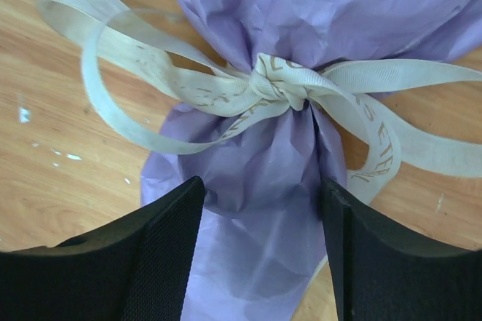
The bouquet seen at column 334, row 38 sits 7 centimeters from the gripper's fingertips.
The lateral move that lines the hand up with the cream ribbon seen at column 83, row 12 is 9 centimeters to the left.
Counting only the direction the gripper points, the cream ribbon seen at column 83, row 12 is ahead of the jaw tips by 6 centimeters.
